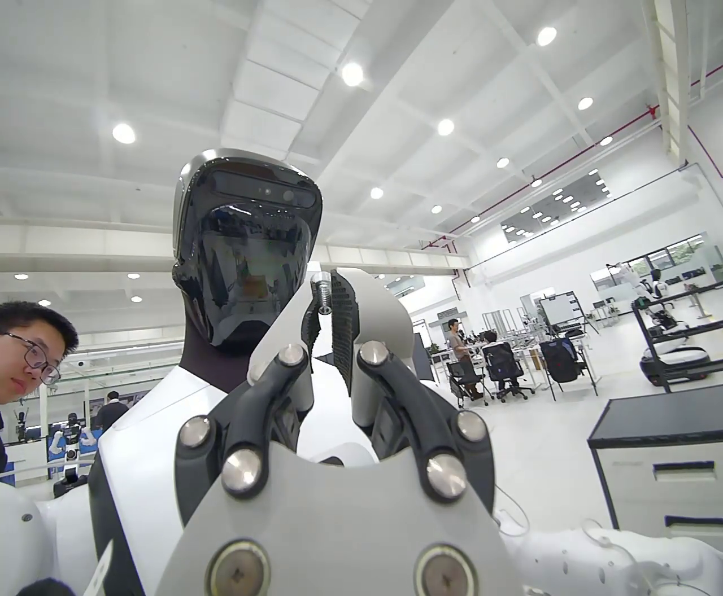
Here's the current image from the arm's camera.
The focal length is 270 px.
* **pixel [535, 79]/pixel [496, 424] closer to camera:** Pixel [496, 424].
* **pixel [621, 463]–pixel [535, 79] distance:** 18.1 ft.
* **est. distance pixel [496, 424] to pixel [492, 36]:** 16.6 ft.
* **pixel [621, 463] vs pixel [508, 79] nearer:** Pixel [621, 463].
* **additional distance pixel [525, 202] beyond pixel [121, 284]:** 5.1 ft.
